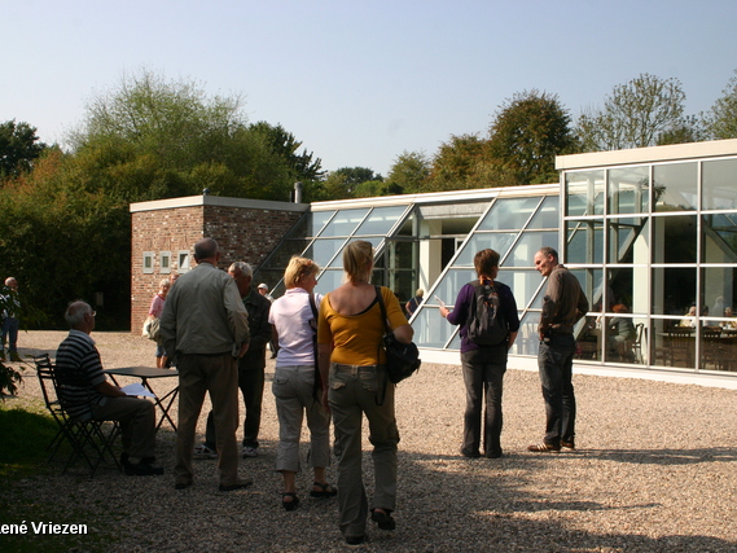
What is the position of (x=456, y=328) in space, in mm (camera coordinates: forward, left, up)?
(14686, -1679, -987)

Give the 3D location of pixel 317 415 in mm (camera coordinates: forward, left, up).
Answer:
(5387, 352, -967)

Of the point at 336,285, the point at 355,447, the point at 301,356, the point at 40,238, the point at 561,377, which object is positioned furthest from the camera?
the point at 40,238

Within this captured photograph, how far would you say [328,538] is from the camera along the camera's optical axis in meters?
4.49

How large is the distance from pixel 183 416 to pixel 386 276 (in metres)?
12.9

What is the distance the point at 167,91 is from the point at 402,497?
121ft

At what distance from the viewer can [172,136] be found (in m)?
37.5

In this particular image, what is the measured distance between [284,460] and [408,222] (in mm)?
13975

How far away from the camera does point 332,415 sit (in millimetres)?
4690

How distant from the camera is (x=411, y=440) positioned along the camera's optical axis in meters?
7.35

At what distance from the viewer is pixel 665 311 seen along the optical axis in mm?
12347

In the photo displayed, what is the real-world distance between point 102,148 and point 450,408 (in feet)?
87.2

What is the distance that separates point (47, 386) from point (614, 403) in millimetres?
7673

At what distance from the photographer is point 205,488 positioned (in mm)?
5572

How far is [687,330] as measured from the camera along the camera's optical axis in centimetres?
1211

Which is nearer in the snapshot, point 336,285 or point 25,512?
point 25,512

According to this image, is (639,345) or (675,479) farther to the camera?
(639,345)

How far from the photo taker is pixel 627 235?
12.9 meters

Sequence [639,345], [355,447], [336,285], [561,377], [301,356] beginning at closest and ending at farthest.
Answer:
1. [355,447]
2. [301,356]
3. [561,377]
4. [639,345]
5. [336,285]

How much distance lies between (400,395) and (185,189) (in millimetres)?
23945

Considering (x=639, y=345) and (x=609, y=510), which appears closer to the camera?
(x=609, y=510)

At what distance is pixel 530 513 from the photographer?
16.3 ft

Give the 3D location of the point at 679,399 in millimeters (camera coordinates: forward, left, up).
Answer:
(10377, -4199, -1662)
